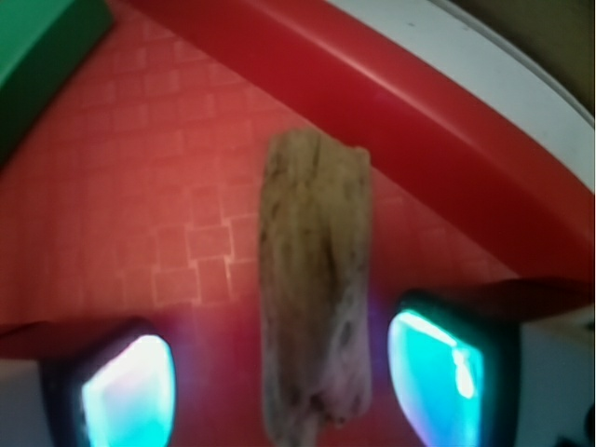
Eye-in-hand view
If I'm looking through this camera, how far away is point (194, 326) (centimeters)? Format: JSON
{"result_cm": 9.5}
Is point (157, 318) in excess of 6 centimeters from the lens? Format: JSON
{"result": true}
